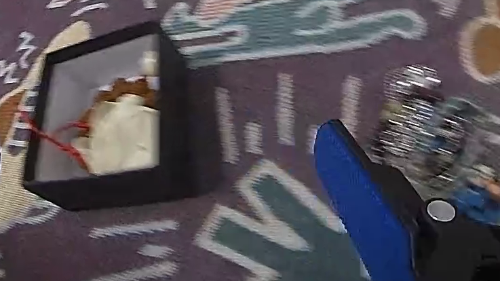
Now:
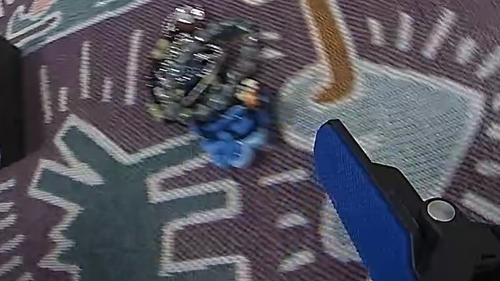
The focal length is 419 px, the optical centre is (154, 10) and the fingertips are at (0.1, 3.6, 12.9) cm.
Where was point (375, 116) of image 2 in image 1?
out of view
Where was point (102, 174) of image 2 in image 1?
[307, 239]
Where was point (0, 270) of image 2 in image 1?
out of view
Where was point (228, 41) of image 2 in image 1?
[465, 119]
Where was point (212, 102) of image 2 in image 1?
[452, 184]
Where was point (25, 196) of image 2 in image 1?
[192, 245]
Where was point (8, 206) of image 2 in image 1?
[163, 252]
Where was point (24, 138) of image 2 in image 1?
[194, 174]
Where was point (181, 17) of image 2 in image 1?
[416, 79]
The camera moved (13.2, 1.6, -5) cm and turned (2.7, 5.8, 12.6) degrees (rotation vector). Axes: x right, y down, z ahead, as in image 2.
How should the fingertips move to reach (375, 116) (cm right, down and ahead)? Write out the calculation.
In image 1: out of view, so can't triangulate
Depth by eye ≈ 19.3 cm
Right of the camera ≈ 11.6 cm
Down from the camera ≈ 5.6 cm
Offset = (right, down, depth) - fingertips = (11.6, 5.6, 19.3) - (0.1, 3.6, 12.9) = (11.5, 2.0, 6.4) cm
Between the fingers? no
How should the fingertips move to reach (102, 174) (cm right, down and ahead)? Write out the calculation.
In image 1: (307, 239)
Lens distortion: too large to triangulate
Depth by eye ≈ 26.2 cm
Right of the camera ≈ -3.5 cm
Down from the camera ≈ 10.9 cm
Offset = (right, down, depth) - fingertips = (-3.5, 10.9, 26.2) - (0.1, 3.6, 12.9) = (-3.6, 7.3, 13.3) cm
Between the fingers? no
